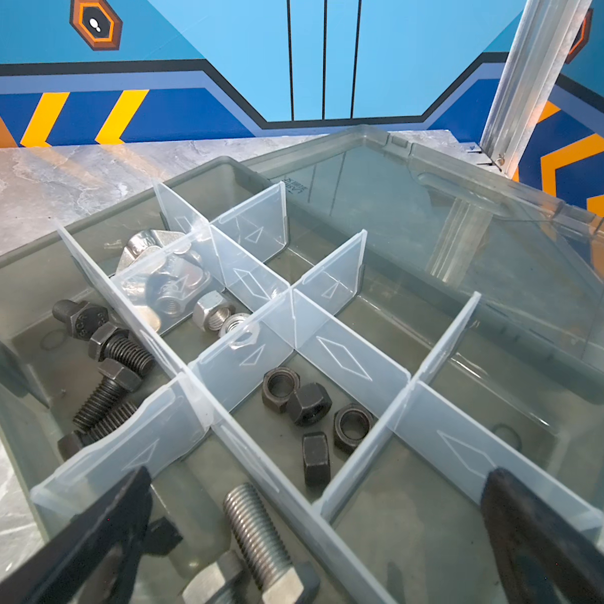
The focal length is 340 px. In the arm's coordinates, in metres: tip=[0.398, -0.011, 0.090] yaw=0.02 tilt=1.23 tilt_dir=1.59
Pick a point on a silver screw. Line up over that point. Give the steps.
Silver screw: at (266, 554)
Spot straight below the gripper: (313, 508)
Error right in the picture ≈ -0.018 m
Error up in the picture ≈ -0.006 m
Picture right, in the arm's axes = (cos(yaw), sin(yaw)) = (cos(0.02), sin(0.02)) = (1.000, 0.020)
Picture up, in the arm's axes = (-sin(yaw), cos(yaw)) = (-0.020, 1.000)
Move = error right * picture right + error up * picture up = -0.018 * (1.000, 0.020) + (-0.006) * (-0.020, 1.000) = (-0.018, -0.006) m
Goal = tip + move = (0.398, -0.011) + (-0.018, -0.006) = (0.380, -0.017) m
Distance to move = sqrt((-0.018)^2 + (-0.006)^2) = 0.019 m
Lined up already (within 0.02 m)? 0.019 < 0.02, so yes
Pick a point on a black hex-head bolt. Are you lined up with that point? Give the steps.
Black hex-head bolt: at (84, 315)
Spot straight below the gripper: (313, 508)
Error right in the picture ≈ -0.138 m
Error up in the picture ≈ 0.105 m
Picture right, in the arm's axes = (cos(yaw), sin(yaw)) = (cos(0.02), sin(0.02)) = (1.000, 0.020)
Picture up, in the arm's axes = (-sin(yaw), cos(yaw)) = (-0.020, 1.000)
Move = error right * picture right + error up * picture up = -0.138 * (1.000, 0.020) + 0.105 * (-0.020, 1.000) = (-0.140, 0.102) m
Goal = tip + move = (0.398, -0.011) + (-0.140, 0.102) = (0.258, 0.091) m
Distance to move = sqrt((-0.140)^2 + 0.102^2) = 0.173 m
Lined up (within 0.02 m)? 0.173 >= 0.02, so no
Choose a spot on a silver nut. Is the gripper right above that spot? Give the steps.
Silver nut: at (215, 307)
Spot straight below the gripper: (313, 508)
Error right in the picture ≈ -0.060 m
Error up in the picture ≈ 0.110 m
Picture right, in the arm's axes = (cos(yaw), sin(yaw)) = (cos(0.02), sin(0.02)) = (1.000, 0.020)
Picture up, in the arm's axes = (-sin(yaw), cos(yaw)) = (-0.020, 1.000)
Move = error right * picture right + error up * picture up = -0.060 * (1.000, 0.020) + 0.110 * (-0.020, 1.000) = (-0.062, 0.109) m
Goal = tip + move = (0.398, -0.011) + (-0.062, 0.109) = (0.336, 0.098) m
Distance to move = sqrt((-0.062)^2 + 0.109^2) = 0.125 m
Lined up (within 0.02 m)? 0.125 >= 0.02, so no
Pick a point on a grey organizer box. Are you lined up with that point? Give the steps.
Grey organizer box: at (484, 380)
Spot straight below the gripper: (313, 508)
Error right in the picture ≈ 0.103 m
Error up in the picture ≈ 0.075 m
Picture right, in the arm's axes = (cos(yaw), sin(yaw)) = (cos(0.02), sin(0.02)) = (1.000, 0.020)
Picture up, in the arm's axes = (-sin(yaw), cos(yaw)) = (-0.020, 1.000)
Move = error right * picture right + error up * picture up = 0.103 * (1.000, 0.020) + 0.075 * (-0.020, 1.000) = (0.101, 0.077) m
Goal = tip + move = (0.398, -0.011) + (0.101, 0.077) = (0.499, 0.066) m
Distance to move = sqrt(0.101^2 + 0.077^2) = 0.127 m
Lined up (within 0.02 m)? 0.127 >= 0.02, so no
